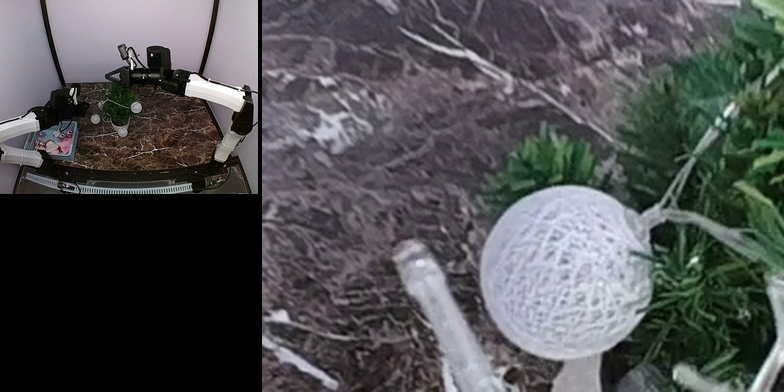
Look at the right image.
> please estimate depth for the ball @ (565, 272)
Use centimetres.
17.4 cm
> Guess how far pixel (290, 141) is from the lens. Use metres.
0.340 m
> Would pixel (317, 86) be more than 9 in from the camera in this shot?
yes
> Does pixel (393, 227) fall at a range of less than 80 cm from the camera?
yes
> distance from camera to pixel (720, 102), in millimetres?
178 mm
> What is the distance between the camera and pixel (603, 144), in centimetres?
42.2 cm
